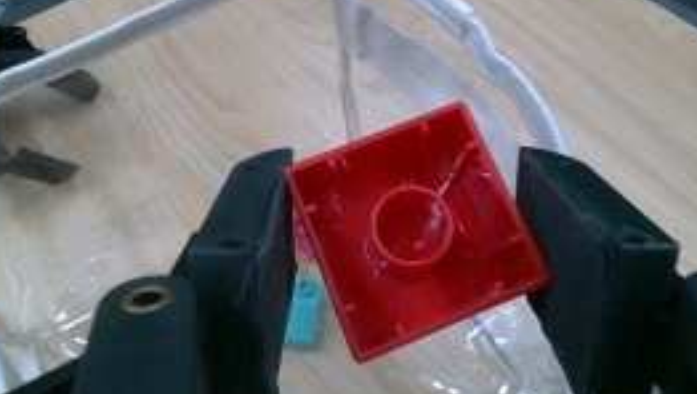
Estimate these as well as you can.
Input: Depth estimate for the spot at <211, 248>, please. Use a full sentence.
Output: Along the camera's viewing axis, the spot at <211, 248> is 7.4 cm out.
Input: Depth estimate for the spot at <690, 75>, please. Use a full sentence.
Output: Along the camera's viewing axis, the spot at <690, 75> is 43.8 cm out.
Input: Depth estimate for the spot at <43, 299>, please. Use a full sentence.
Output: Along the camera's viewing axis, the spot at <43, 299> is 37.8 cm out.
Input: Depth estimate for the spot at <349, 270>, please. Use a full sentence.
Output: Along the camera's viewing axis, the spot at <349, 270> is 9.7 cm out.
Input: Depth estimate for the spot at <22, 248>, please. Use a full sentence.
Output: Along the camera's viewing axis, the spot at <22, 248> is 39.8 cm out.
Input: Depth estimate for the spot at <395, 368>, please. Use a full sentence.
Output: Along the camera's viewing axis, the spot at <395, 368> is 34.2 cm out.
